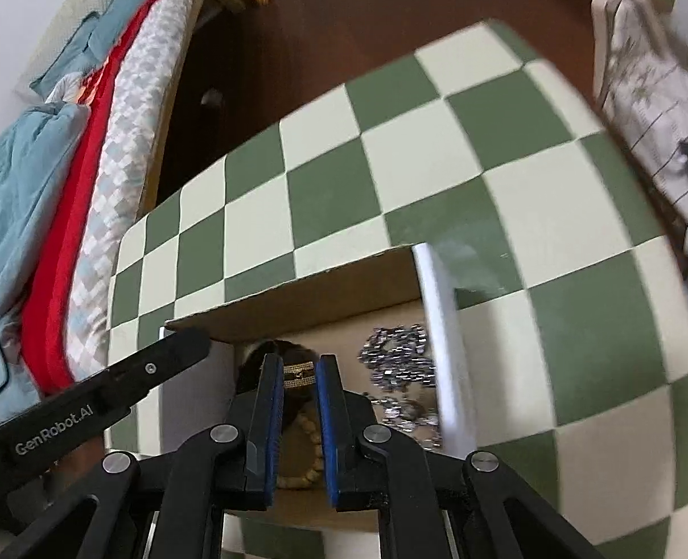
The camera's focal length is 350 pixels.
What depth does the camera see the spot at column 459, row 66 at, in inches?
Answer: Estimated at 9.5 in.
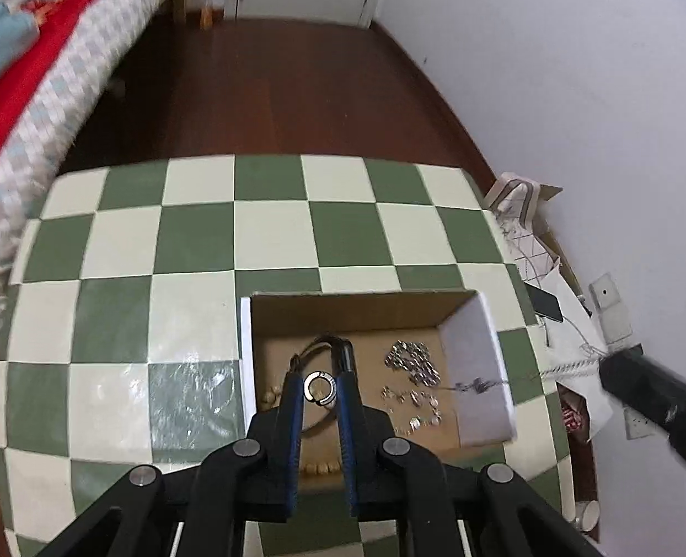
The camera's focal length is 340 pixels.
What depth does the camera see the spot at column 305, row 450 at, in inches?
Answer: Estimated at 9.0 in.
